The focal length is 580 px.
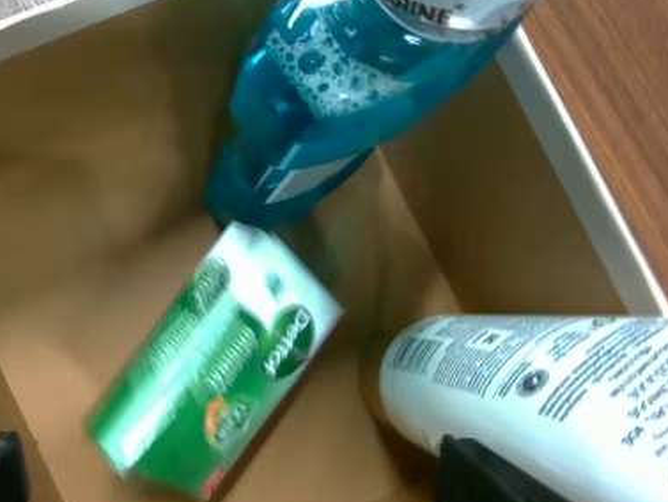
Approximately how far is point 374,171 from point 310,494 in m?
0.138

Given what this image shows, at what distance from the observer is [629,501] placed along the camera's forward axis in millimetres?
109

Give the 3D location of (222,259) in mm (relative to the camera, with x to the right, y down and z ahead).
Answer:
(-41, 3, 206)

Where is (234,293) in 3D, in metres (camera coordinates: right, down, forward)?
(-0.036, 0.015, 0.203)

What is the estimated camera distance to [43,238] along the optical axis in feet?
0.701

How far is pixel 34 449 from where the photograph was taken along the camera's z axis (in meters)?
0.202

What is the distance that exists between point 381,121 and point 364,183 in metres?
0.130

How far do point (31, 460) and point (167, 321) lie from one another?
0.238 feet

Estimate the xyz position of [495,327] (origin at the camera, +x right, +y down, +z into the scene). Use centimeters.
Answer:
(4.7, 2.3, 17.9)

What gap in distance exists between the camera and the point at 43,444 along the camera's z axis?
0.206 meters

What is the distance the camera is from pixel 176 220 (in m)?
0.230

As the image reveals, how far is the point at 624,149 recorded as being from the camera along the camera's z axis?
29.6cm

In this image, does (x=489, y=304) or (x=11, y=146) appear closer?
(x=11, y=146)

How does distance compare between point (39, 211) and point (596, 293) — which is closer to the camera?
point (596, 293)

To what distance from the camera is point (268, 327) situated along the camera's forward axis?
205mm

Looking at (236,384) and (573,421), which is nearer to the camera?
(573,421)

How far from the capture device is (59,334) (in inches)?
8.34

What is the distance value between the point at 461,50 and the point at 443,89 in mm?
10

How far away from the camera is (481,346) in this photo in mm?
171

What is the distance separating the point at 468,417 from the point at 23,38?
14.6 centimetres

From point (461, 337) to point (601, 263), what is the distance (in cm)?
4.4

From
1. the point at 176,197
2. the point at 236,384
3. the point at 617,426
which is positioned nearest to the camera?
the point at 617,426

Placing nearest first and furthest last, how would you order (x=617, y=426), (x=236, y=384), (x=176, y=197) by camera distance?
1. (x=617, y=426)
2. (x=236, y=384)
3. (x=176, y=197)
